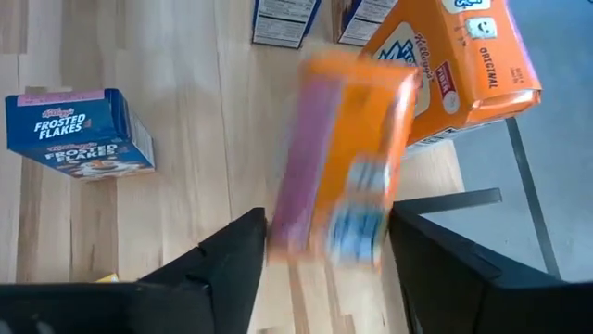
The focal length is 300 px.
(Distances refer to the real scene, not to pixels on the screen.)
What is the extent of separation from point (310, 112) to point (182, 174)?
28.8 centimetres

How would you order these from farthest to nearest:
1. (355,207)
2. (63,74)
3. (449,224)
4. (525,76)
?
1. (449,224)
2. (63,74)
3. (525,76)
4. (355,207)

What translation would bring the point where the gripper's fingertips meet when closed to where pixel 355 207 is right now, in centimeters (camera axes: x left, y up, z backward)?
(-0.7, 0.6, 1.2)

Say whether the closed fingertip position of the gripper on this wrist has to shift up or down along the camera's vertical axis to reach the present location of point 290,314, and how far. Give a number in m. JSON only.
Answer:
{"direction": "down", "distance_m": 0.149}

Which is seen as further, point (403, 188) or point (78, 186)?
point (78, 186)

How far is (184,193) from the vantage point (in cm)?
34.3

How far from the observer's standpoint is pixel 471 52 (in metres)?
0.126

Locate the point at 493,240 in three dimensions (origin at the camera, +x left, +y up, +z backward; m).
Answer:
(-0.921, -0.351, -1.438)

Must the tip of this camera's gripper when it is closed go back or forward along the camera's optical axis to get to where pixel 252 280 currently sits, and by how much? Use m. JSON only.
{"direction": "back", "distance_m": 0.021}

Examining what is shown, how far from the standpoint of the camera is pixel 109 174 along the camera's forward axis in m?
0.312

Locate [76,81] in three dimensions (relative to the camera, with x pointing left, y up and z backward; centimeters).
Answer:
(25.8, 9.9, -34.0)

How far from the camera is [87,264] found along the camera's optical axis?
305 millimetres

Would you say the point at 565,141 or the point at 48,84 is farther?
the point at 565,141

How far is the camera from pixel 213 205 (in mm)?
348

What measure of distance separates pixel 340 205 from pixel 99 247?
317mm

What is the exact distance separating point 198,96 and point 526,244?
173.1 cm

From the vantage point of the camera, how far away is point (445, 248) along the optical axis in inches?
2.83

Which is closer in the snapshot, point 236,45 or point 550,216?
point 236,45

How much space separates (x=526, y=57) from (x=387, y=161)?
9.1 centimetres

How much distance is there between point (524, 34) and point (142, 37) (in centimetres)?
221.3

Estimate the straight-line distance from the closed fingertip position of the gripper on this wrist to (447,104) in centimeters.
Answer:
7.8

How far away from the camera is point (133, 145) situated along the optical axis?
253 mm

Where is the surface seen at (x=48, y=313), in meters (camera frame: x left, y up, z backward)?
(0.031, -0.018, -0.036)

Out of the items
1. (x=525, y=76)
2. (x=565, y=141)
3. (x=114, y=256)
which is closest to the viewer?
(x=525, y=76)

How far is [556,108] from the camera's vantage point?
68.38 inches

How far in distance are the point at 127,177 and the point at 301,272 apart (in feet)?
0.738

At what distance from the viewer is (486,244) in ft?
4.674
